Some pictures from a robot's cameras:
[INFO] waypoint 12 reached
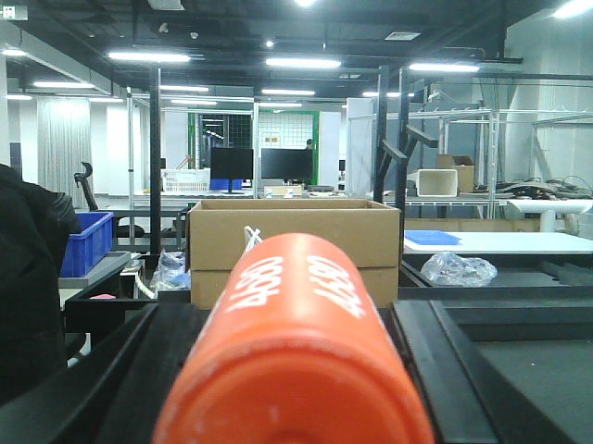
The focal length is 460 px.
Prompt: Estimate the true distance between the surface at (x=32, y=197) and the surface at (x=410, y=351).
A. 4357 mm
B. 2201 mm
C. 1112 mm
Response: C

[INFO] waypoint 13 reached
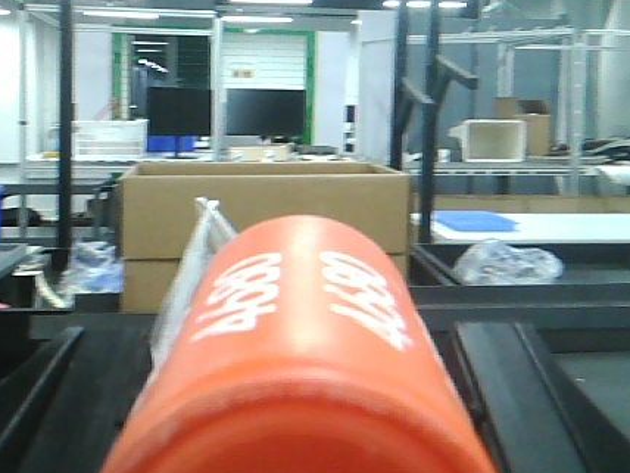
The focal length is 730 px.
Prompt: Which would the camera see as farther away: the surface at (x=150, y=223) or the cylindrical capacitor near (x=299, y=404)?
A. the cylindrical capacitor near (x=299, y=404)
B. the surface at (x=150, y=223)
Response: B

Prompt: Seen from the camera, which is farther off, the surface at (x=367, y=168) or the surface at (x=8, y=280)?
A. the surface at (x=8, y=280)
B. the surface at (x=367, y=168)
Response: A

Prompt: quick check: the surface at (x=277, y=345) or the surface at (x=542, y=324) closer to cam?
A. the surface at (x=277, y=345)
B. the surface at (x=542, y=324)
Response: A

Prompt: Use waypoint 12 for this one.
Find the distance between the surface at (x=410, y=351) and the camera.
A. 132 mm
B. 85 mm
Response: B

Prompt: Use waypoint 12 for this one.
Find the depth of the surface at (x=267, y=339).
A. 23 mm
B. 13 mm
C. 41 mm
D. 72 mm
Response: D

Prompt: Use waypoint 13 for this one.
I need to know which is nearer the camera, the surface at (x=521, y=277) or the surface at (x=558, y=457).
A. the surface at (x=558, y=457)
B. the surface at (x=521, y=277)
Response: A

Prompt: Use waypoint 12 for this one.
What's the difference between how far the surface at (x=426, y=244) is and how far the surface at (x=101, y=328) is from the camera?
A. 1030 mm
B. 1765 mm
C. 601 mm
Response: A

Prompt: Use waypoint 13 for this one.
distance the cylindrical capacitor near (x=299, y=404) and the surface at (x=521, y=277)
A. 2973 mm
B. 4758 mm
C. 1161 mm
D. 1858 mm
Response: D

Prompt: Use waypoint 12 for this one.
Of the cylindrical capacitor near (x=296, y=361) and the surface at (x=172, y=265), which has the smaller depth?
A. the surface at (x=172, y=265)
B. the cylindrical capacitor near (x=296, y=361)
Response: B

